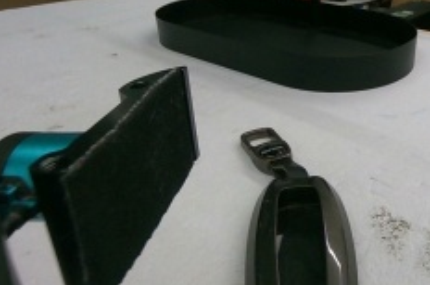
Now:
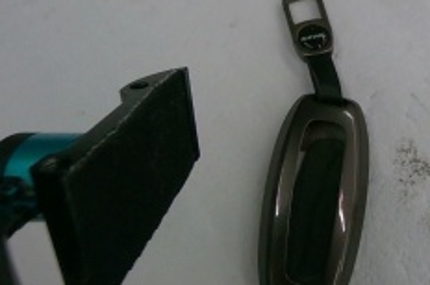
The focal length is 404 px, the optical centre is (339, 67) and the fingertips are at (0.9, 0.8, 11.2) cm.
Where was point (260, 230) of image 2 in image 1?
out of view
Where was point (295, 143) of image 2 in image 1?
[271, 208]
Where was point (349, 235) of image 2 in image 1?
[344, 271]
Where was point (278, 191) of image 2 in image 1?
[261, 239]
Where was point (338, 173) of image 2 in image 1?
[319, 223]
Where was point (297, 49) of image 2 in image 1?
[259, 163]
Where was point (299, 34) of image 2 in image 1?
[259, 151]
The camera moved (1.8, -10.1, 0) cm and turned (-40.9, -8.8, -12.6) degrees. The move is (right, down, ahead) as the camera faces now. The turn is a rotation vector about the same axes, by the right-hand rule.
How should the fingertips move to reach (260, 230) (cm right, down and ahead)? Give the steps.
In image 1: out of view, so can't triangulate
Depth ≈ 15.8 cm
Right of the camera = (x − centre x) × depth ÷ focal length = (260 − 339) × 15.8 ÷ 404 = -3.1 cm
Down from the camera = (y − centre y) × depth ÷ focal length = (230 − 67) × 15.8 ÷ 404 = 6.4 cm
Offset = (right, down, depth) − fingertips = (-3.1, 6.4, 15.8) − (0.9, 0.8, 11.2) = (-4.0, 5.6, 4.6) cm
Between the fingers? no
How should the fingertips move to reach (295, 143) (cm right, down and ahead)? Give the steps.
In image 1: (271, 208)
Lens distortion: small
Without the rotation = (271, 208) rotated by (40.9, 8.8, 12.6) degrees = (339, -103)
Parallax in y = -103 − 143 = -246 px
Pixels from centre = -103 − 67 = -170 px
Depth = (focal length × move down − pixels from centre × move ahead) ÷ parallax = (404 × (-10.1) − (-170) × 0) ÷ (-246) = (-4080.4 − 0) ÷ (-246) = -4080.4 ÷ (-246) = 16.6 cm
Right of the camera = (x − centre x) × depth ÷ focal length = (295 − 339) × 16.6 ÷ 404 = -1.8 cm
Down from the camera = (y − centre y) × depth ÷ focal length = (143 − 67) × 16.6 ÷ 404 = 3.1 cm
Offset = (right, down, depth) − fingertips = (-1.8, 3.1, 16.6) − (0.9, 0.8, 11.2) = (-2.7, 2.3, 5.4) cm
Between the fingers? no
